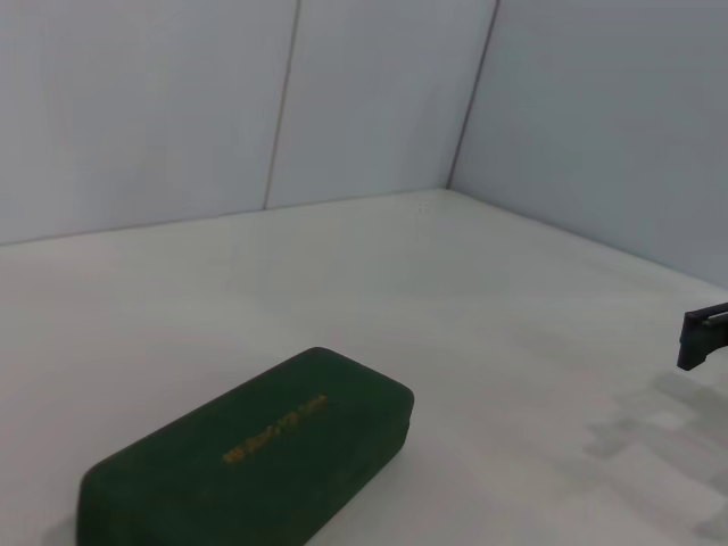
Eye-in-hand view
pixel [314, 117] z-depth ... 27.1 inches.
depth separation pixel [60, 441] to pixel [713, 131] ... 19.3 inches.
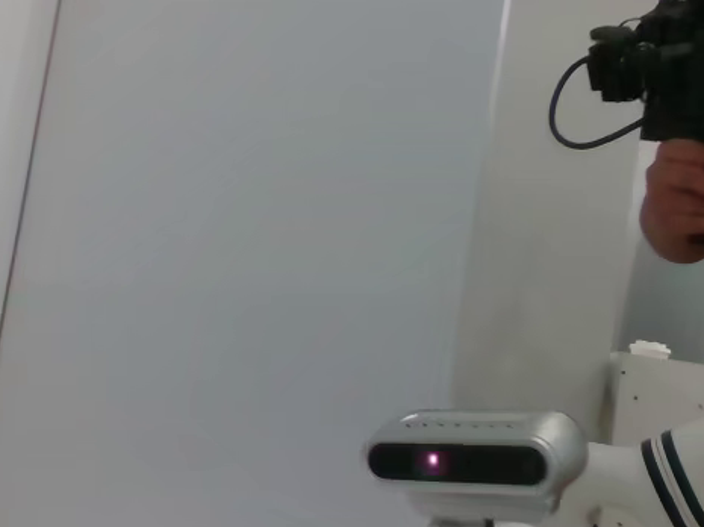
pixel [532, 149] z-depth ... 73.7 inches.
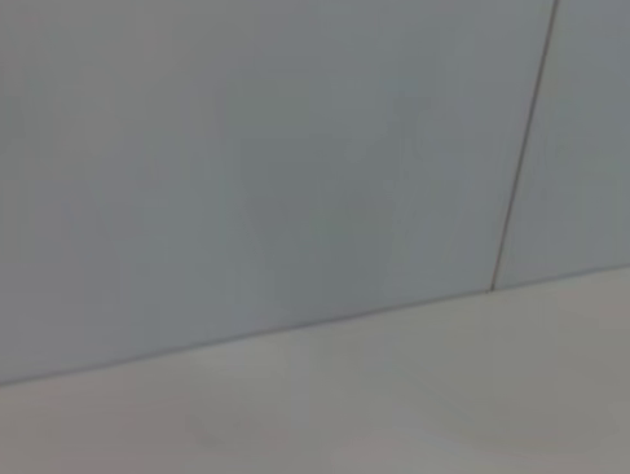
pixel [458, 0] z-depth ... 17.1 inches.
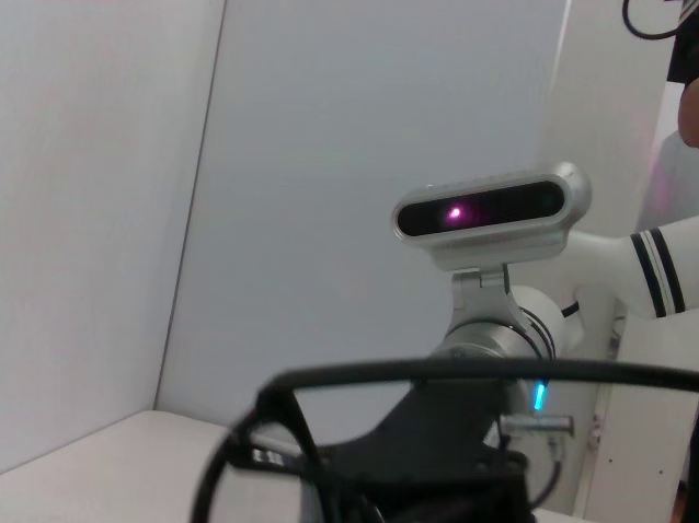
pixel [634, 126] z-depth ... 67.2 inches.
